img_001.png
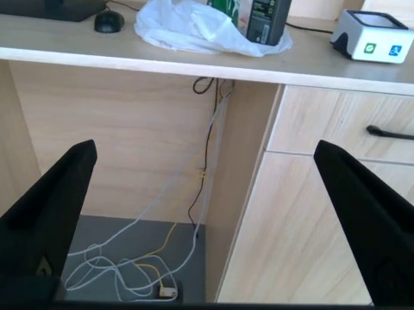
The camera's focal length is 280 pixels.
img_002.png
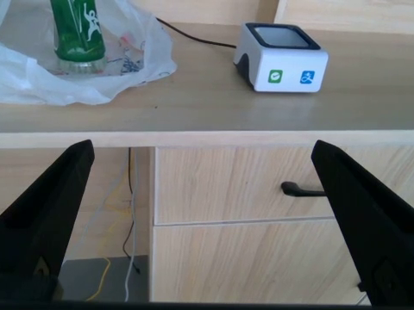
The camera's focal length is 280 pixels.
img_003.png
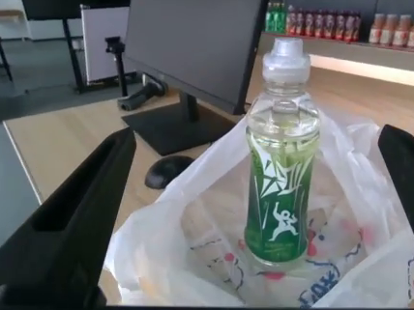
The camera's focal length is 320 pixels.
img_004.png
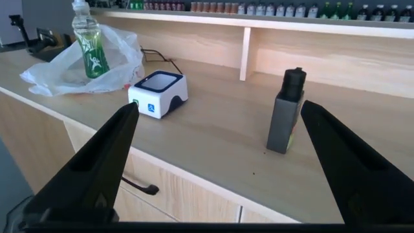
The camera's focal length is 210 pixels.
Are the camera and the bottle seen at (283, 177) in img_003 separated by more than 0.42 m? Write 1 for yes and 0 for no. 0
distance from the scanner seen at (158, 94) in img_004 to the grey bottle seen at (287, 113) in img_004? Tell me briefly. 0.250 m or so.
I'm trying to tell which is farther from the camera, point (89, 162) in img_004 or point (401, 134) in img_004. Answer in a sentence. Point (401, 134) in img_004 is deeper.
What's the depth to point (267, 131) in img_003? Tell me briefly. Estimated at 0.259 m.
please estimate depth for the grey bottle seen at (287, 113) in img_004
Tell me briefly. About 0.327 m from the camera.
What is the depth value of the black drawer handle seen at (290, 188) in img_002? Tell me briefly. 0.377 m from the camera.
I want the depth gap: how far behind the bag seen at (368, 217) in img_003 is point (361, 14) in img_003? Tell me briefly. Approximately 1.671 m.
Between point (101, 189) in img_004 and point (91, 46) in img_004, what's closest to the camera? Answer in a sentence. Point (101, 189) in img_004 is closest.
